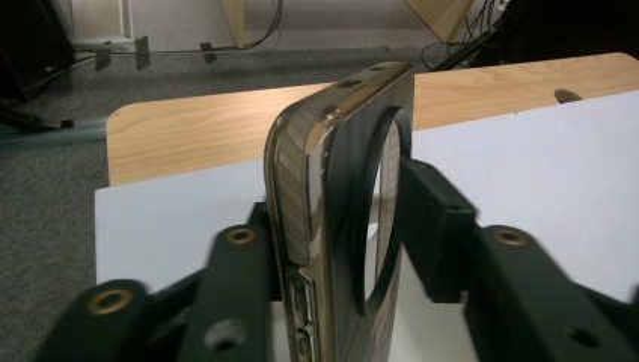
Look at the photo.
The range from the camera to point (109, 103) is 116.1 cm.
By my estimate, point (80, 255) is 83.7 cm from the camera.
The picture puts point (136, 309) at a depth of 5.7 cm.
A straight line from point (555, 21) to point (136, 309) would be 166.1 cm long.
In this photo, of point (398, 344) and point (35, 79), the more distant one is point (35, 79).
